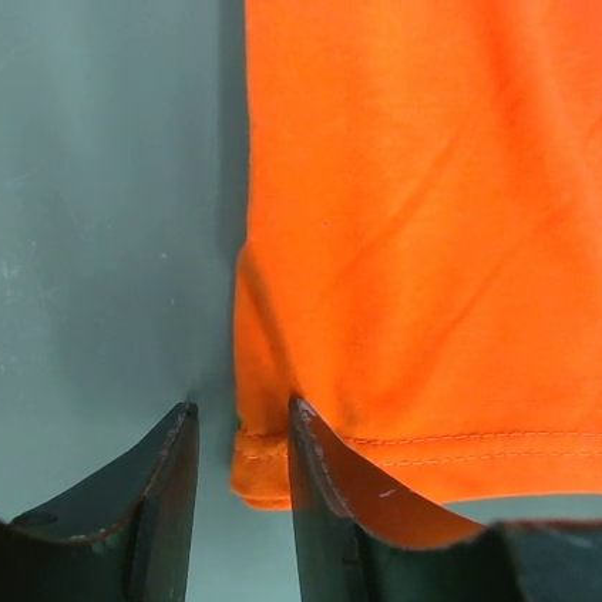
For the fingers to line up with the orange cloth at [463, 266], the hand should shift 5.7 centimeters right.
The along-axis distance from the fingertips to the orange cloth works out to 2.6 centimeters.
